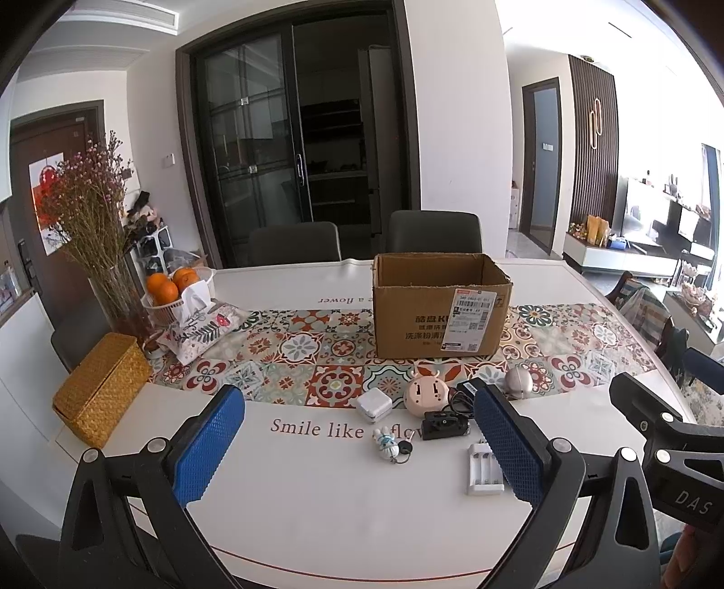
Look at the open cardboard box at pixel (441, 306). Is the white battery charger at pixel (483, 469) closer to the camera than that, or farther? closer
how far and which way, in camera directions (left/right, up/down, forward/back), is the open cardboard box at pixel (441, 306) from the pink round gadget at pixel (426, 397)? right 3.5 cm, up 13.6 cm and forward 4.7 cm
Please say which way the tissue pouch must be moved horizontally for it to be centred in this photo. right
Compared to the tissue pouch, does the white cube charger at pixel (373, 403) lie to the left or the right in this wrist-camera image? right
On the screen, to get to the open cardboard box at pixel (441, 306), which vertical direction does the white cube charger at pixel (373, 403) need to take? up
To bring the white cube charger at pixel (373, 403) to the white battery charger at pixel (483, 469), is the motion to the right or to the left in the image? right
